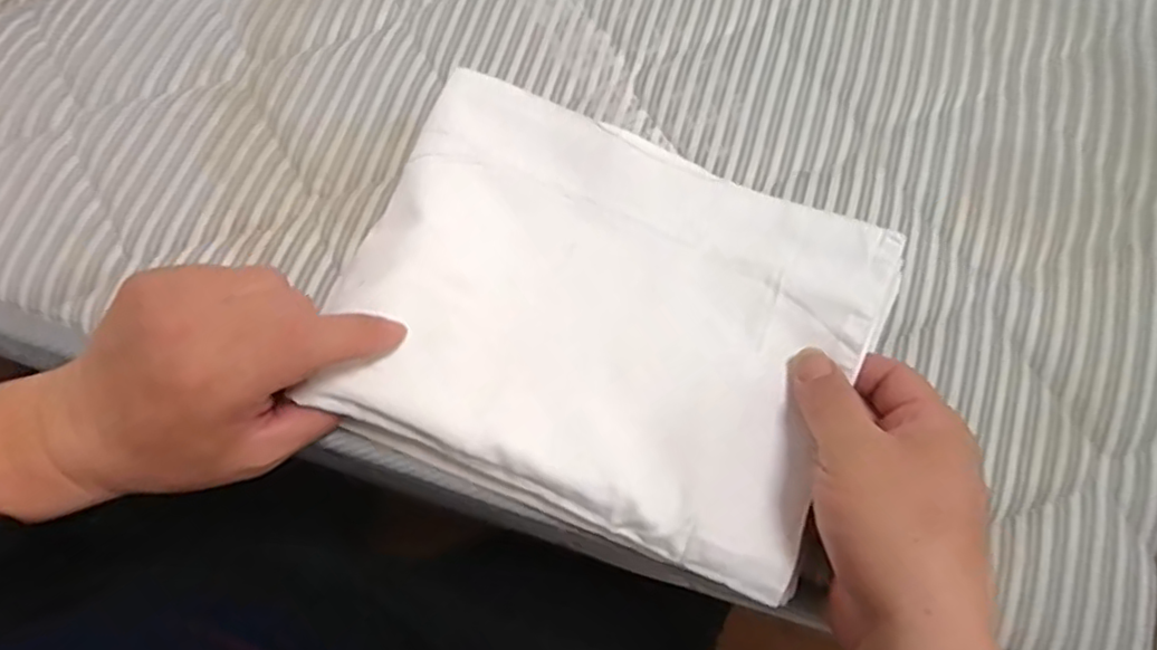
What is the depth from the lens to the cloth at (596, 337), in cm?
36.2
